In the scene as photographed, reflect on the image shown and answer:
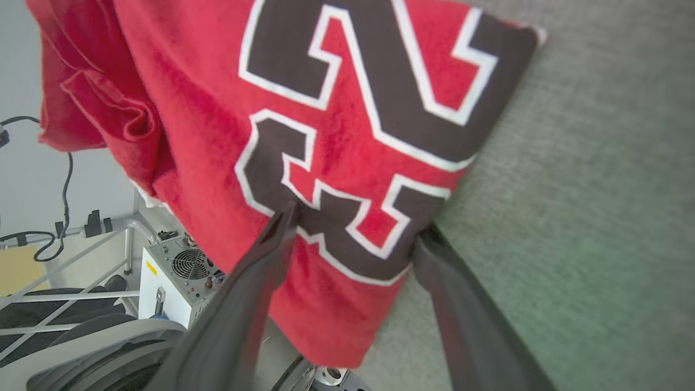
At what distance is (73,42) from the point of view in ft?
0.402

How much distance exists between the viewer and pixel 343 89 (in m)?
0.079

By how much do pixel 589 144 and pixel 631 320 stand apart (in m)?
0.048

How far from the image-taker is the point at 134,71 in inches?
5.22

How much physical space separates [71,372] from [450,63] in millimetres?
325

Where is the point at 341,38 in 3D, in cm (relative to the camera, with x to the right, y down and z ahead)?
(-0.1, -4.3, 7.5)

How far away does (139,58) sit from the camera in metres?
0.123

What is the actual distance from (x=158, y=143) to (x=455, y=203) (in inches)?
5.86

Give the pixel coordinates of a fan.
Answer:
[179,266]

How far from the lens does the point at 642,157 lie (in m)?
0.057

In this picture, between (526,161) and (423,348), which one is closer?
(526,161)

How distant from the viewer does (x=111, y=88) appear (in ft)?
0.428

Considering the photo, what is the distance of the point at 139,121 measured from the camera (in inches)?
5.26

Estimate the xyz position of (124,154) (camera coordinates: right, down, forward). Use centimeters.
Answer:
(-11.7, -1.9, 13.8)

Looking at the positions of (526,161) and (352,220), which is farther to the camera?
(352,220)

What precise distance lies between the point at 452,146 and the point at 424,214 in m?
0.022

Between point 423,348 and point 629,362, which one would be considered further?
point 423,348

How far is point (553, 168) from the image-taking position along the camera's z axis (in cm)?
6.7
